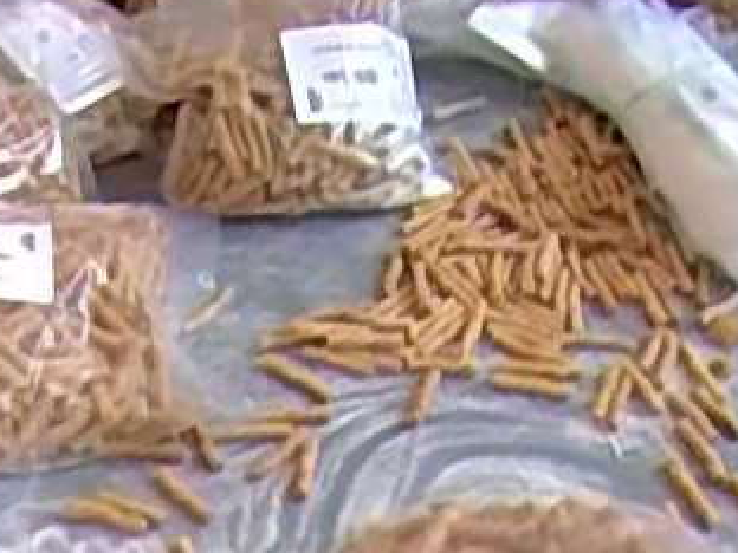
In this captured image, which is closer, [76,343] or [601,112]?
[76,343]

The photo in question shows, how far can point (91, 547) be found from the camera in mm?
829

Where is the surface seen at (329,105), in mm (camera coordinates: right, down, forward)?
(-27, -119, 1027)

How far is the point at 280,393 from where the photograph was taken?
36.16 inches

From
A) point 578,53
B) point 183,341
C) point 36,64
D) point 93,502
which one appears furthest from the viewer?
point 578,53

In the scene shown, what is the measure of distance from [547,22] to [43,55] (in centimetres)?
40.0

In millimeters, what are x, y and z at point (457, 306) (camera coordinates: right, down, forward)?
(57, 19, 969)

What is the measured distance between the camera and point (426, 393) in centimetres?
91.7

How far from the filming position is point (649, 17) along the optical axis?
1.162 m

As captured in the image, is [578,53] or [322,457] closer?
[322,457]

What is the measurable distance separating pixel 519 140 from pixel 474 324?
212 mm

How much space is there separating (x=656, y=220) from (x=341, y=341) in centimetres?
24.7

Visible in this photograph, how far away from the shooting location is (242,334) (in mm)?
960

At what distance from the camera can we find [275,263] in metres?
1.006

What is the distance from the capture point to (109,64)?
1.084 metres

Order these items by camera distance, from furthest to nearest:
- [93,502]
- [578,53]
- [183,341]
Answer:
1. [578,53]
2. [183,341]
3. [93,502]

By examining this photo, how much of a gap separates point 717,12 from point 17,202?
60.1cm

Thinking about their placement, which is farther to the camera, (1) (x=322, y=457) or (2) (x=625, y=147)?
(2) (x=625, y=147)

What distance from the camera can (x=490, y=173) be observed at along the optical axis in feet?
3.522

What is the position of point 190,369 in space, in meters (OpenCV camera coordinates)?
(-0.111, 0.058, 0.915)

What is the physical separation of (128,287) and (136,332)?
3.1cm

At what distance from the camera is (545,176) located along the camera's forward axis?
1068mm

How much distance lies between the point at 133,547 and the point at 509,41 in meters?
0.518
